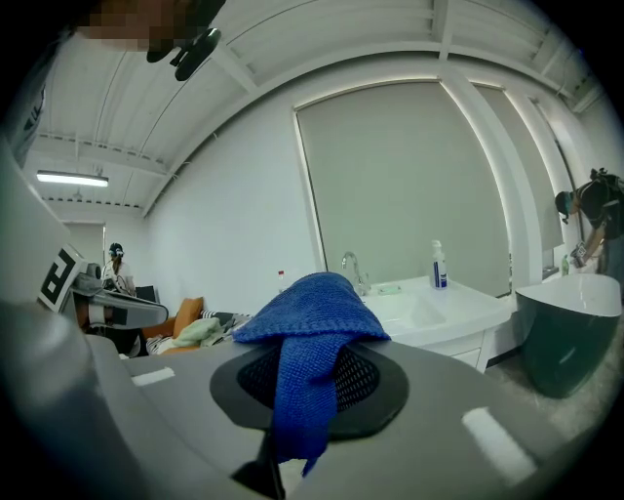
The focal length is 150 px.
Can you tell me whether the cloth at x=305, y=342 or point x=276, y=197 is closer to the camera? Reply in plain English. That's the cloth at x=305, y=342.
How far back from the lens is point x=377, y=246 in centimetres? Round it. Reply in plain English. Approximately 96 cm.
What is the depth value of point x=429, y=208 in centimetres? Round it. Reply in plain English. 83 cm, roughly.
From where this photo was taken, how far away is point x=239, y=244 in centimetres? Round it. Reply in plain English. I'd estimate 116 cm.
Range to point x=250, y=138 in centimetres? Round it. Reply in plain English. About 115 cm from the camera.
the camera and point x=329, y=168 more than 250 cm apart? True or false? False
If I'm looking through this camera, how far away is point x=383, y=178 in centimetres? Round it. Reply in plain English. The camera is 93 cm from point x=383, y=178.
